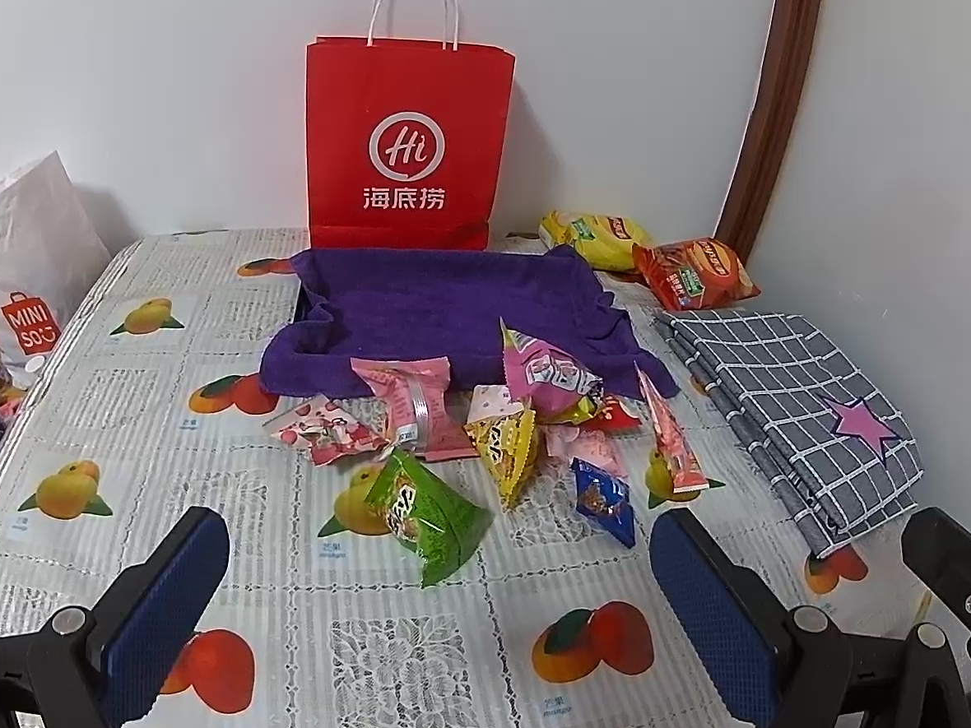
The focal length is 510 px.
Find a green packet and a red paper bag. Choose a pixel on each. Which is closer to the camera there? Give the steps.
Green packet: at (429, 514), depth ≈ 29.2 cm
Red paper bag: at (406, 120), depth ≈ 50.8 cm
Comparison: 29.2 < 50.8
Answer: green packet
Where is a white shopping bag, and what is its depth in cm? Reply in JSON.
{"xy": [30, 250], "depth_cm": 47.1}
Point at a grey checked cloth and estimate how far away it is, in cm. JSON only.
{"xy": [835, 451], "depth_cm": 37.6}
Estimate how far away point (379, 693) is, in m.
0.240
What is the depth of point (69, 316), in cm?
54.8
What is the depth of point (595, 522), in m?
0.344
